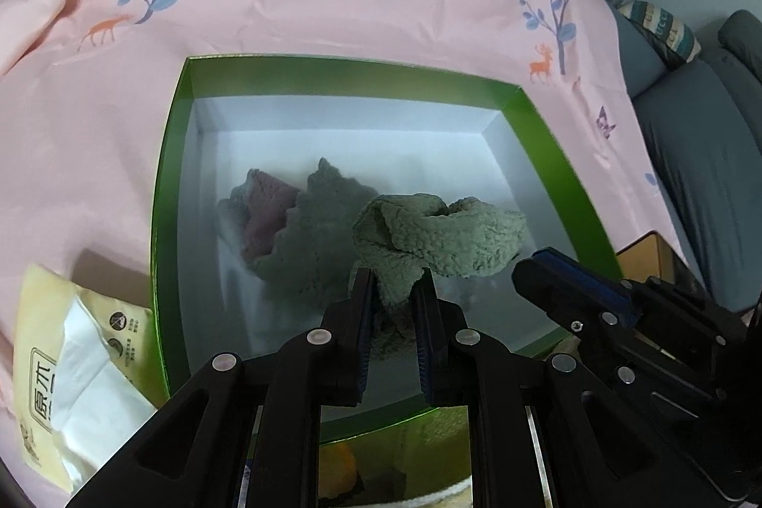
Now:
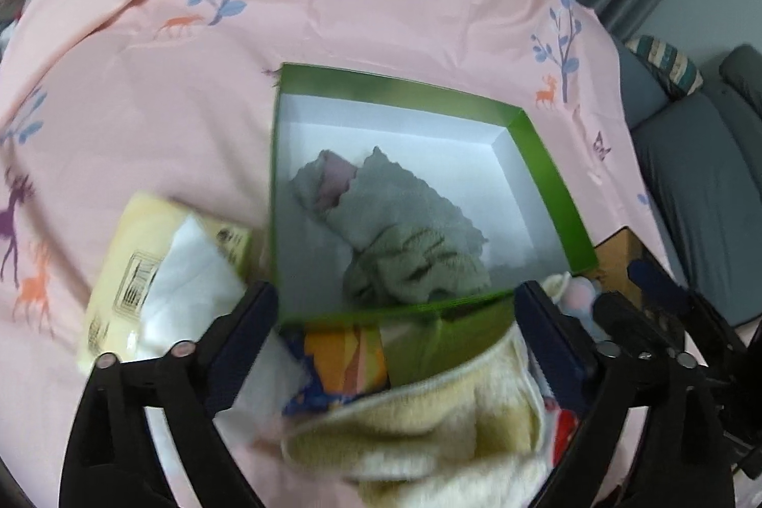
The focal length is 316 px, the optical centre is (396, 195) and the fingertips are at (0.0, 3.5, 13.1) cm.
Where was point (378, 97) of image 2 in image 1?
[330, 86]
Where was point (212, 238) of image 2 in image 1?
[102, 329]
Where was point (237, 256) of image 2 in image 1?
[136, 349]
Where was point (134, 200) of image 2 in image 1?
[28, 276]
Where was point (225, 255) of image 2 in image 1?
[121, 351]
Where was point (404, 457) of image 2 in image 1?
out of view
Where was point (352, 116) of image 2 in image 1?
[297, 115]
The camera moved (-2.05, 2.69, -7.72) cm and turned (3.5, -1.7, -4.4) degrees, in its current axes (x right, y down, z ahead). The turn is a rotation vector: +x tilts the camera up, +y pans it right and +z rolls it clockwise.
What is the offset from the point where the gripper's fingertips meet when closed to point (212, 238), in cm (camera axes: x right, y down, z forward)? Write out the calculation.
Same point in image 1: (102, 329)
Lens distortion: too large to triangulate
Estimated depth ≈ 15.6 cm
Right of the camera ≈ -10.4 cm
Down from the camera ≈ 2.5 cm
Offset = (right, down, depth) − fingertips = (-10.4, 2.5, 15.6) − (0.0, 3.5, 13.1) = (-10.4, -1.0, 2.5) cm
Between the fingers? no
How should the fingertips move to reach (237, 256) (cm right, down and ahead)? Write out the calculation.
Same point in image 1: (136, 349)
Lens distortion: too large to triangulate
Estimated depth ≈ 16.2 cm
Right of the camera ≈ -9.1 cm
Down from the camera ≈ 3.5 cm
Offset = (right, down, depth) − fingertips = (-9.1, 3.5, 16.2) − (0.0, 3.5, 13.1) = (-9.1, 0.0, 3.1) cm
Between the fingers? no
